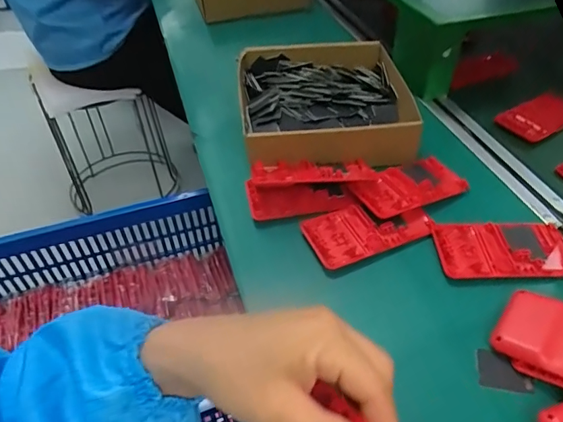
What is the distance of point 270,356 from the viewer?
204mm

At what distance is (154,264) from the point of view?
3.512 ft

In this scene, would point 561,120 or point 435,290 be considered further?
point 561,120

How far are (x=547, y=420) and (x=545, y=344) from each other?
5.5 centimetres

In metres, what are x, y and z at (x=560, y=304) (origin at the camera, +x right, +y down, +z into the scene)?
(0.214, 0.072, 0.325)

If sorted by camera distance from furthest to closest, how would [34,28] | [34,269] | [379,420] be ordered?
[34,28]
[34,269]
[379,420]

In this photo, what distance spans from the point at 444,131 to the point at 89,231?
73.3 centimetres

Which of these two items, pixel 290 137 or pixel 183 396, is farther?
pixel 290 137

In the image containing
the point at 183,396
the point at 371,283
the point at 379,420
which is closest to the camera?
the point at 379,420

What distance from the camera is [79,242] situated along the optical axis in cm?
96.6

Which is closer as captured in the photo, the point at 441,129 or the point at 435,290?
the point at 435,290

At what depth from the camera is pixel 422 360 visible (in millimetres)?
335

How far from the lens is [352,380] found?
204 millimetres

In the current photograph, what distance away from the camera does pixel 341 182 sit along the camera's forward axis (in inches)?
17.36

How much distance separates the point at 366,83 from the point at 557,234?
0.970 feet

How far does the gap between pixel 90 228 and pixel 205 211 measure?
0.235 metres

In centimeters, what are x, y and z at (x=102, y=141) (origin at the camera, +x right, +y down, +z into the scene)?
(-63.4, -24.7, 163.2)

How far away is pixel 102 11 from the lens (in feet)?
3.449

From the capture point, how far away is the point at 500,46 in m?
0.671

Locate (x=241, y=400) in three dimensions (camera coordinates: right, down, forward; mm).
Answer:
(-18, 87, 205)

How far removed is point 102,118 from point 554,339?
4.723ft

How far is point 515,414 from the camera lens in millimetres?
297

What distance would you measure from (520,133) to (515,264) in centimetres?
22.8
